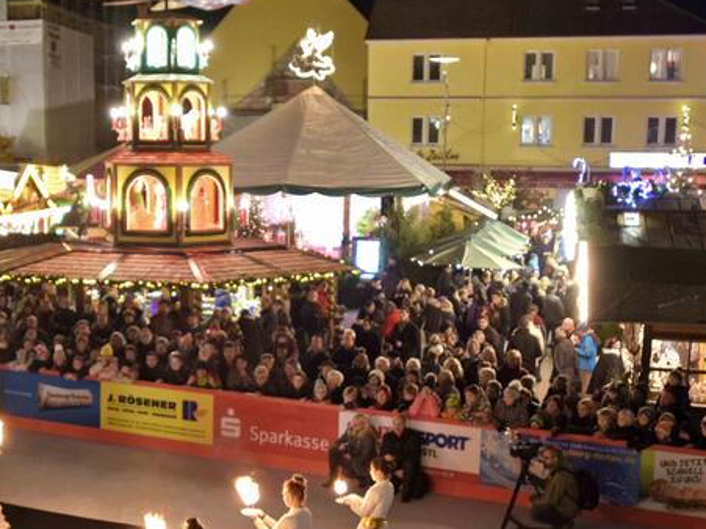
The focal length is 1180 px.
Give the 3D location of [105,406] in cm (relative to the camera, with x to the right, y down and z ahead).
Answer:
(-385, 220, 1804)

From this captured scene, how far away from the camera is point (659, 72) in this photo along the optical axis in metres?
46.8

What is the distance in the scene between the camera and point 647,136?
47.2 m

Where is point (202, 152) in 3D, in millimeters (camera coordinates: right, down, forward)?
(-2339, -1724, 18315)

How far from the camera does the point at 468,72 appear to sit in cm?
4754

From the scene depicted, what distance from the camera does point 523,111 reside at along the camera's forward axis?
47.5m

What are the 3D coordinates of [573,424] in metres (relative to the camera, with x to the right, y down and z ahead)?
(2.78, 2.05, 15.20)

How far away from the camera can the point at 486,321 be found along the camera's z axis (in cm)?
2123

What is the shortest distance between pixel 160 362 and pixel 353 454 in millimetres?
4219

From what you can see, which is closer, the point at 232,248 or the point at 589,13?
the point at 232,248

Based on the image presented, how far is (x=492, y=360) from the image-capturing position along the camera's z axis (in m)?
17.9

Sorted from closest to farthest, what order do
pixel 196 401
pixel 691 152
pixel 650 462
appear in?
pixel 650 462 → pixel 196 401 → pixel 691 152

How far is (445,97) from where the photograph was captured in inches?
1832

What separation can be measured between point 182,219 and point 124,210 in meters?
0.97

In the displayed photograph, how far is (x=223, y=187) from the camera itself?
1854 centimetres

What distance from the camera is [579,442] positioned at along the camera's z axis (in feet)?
48.9

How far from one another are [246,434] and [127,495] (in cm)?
225

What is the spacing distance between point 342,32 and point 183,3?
107 feet

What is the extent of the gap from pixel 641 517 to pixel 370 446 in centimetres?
344

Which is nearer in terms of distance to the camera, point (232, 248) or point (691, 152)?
point (232, 248)

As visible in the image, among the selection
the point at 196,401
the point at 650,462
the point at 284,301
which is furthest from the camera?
the point at 284,301

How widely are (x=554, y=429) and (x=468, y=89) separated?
110 ft

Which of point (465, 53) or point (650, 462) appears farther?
point (465, 53)
